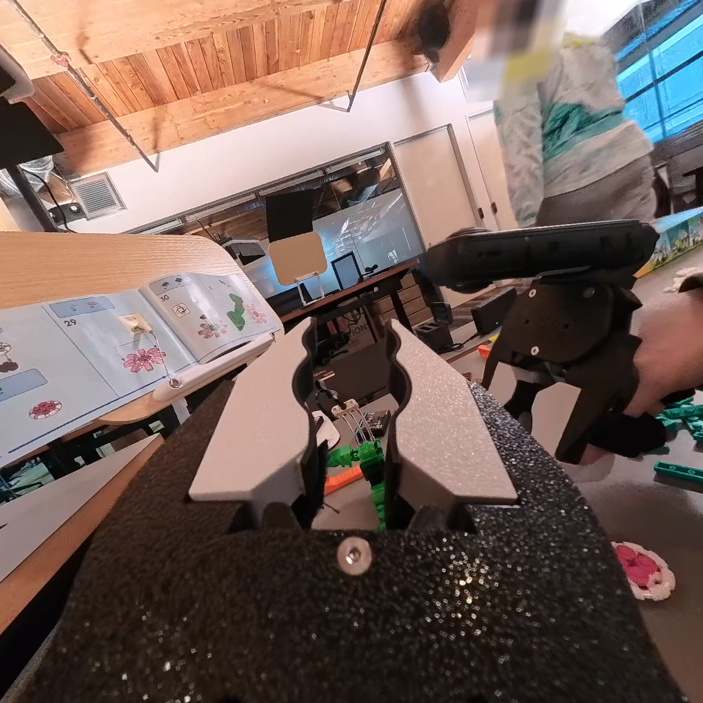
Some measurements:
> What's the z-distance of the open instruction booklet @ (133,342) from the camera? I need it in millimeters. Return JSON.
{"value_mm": 334}
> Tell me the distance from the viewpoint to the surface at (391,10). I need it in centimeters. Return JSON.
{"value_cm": 323.1}
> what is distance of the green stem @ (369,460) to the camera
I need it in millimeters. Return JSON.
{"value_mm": 265}
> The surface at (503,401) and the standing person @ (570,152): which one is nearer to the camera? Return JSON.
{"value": "surface at (503,401)"}
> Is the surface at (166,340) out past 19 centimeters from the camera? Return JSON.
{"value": true}
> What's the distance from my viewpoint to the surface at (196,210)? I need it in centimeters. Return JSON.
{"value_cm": 349.1}
